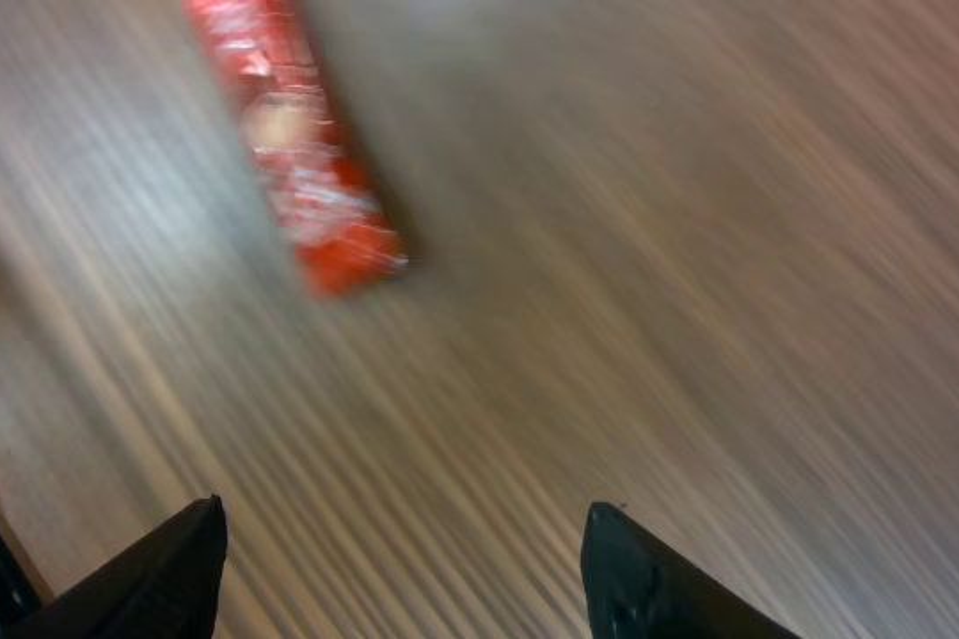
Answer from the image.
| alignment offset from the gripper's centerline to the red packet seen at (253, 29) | 5 centimetres left, 8 centimetres up |
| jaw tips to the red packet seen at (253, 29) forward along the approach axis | 12 centimetres |
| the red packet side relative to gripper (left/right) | left |
